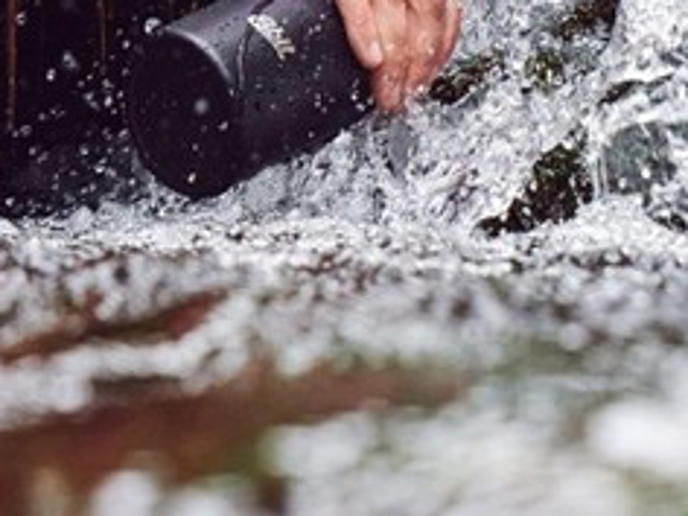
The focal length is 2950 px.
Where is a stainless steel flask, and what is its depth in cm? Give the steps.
Position in the image: (243, 86)
Edges: (138, 150), (342, 27)
Apparent size = sqrt((342 - 138)^2 + (150 - 27)^2) = 238 px
True size ≈ 13.0 cm
Depth = focal length * true size / apparent size = 2950 * 13.0 / 238 = 161.1 cm
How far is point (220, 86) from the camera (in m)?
1.592
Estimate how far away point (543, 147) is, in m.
1.836
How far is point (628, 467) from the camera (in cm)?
126.1
